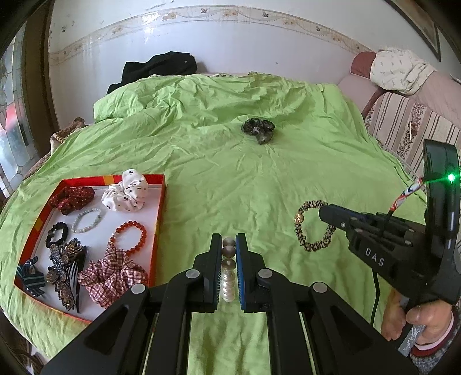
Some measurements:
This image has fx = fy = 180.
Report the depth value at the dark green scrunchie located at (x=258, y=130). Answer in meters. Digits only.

0.481

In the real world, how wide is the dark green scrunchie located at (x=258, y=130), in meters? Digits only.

0.090

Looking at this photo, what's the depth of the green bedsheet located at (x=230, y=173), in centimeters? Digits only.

38.1

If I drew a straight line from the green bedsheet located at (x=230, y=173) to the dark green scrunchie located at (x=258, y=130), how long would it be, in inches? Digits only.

7.4

